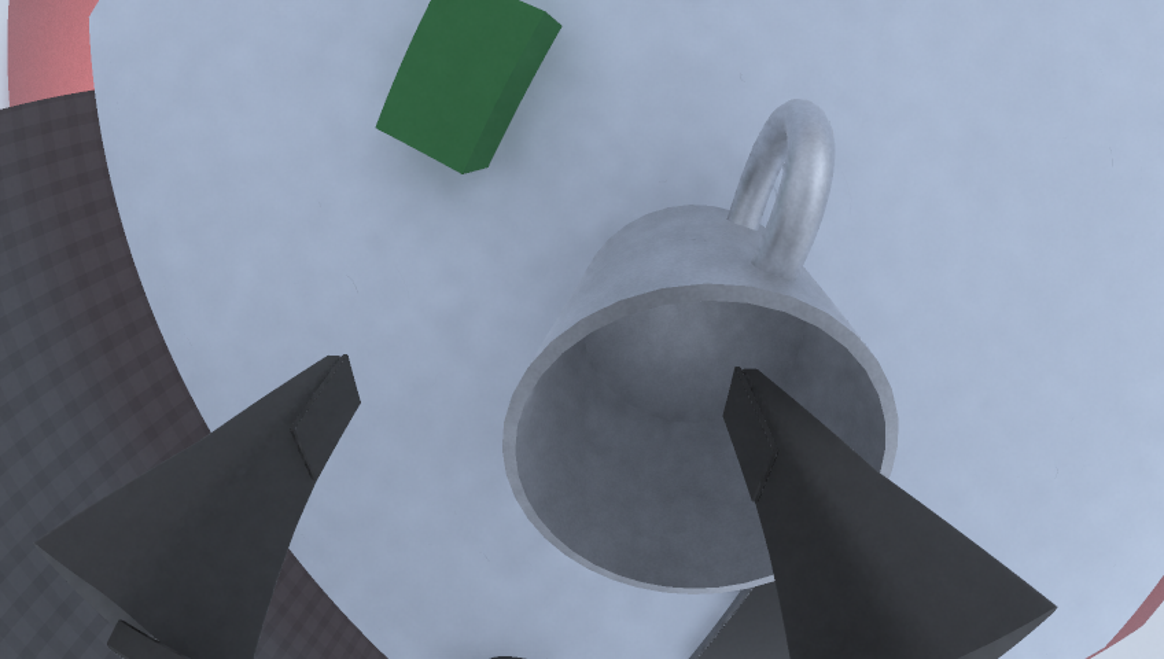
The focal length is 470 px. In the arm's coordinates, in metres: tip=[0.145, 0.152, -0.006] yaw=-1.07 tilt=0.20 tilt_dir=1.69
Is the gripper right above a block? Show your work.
Block: pixel (466, 78)
Going straight down, the gripper lands at: (582, 298)
Error right in the image: about -0.033 m
Error up in the image: about 0.077 m
Image right, in the arm's axes = (cos(yaw), sin(yaw)) = (cos(-1.07), sin(-1.07)) = (0.480, -0.877)
Image up, in the arm's axes = (-sin(yaw), cos(yaw)) = (0.877, 0.480)
Move = error right * image right + error up * image up = -0.033 * (0.480, -0.877) + 0.077 * (0.877, 0.480) = (0.052, 0.066) m
New position = tip + move = (0.145, 0.152) + (0.052, 0.066) = (0.197, 0.218) m
Distance to move = sqrt(0.052^2 + 0.066^2) = 0.084 m
Lined up (within 0.02 m)? 0.084 >= 0.02, so no
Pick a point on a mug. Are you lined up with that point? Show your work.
Mug: pixel (663, 375)
Going straight down, the gripper lands at: (582, 298)
Error right in the image: about 0.033 m
Error up in the image: about -0.026 m
Image right, in the arm's axes = (cos(yaw), sin(yaw)) = (cos(-1.07), sin(-1.07)) = (0.480, -0.877)
Image up, in the arm's axes = (-sin(yaw), cos(yaw)) = (0.877, 0.480)
Move = error right * image right + error up * image up = 0.033 * (0.480, -0.877) + (-0.026) * (0.877, 0.480) = (-0.007, -0.041) m
New position = tip + move = (0.145, 0.152) + (-0.007, -0.041) = (0.138, 0.111) m
Distance to move = sqrt((-0.007)^2 + (-0.041)^2) = 0.042 m
Lined up (within 0.02 m)? 0.042 >= 0.02, so no
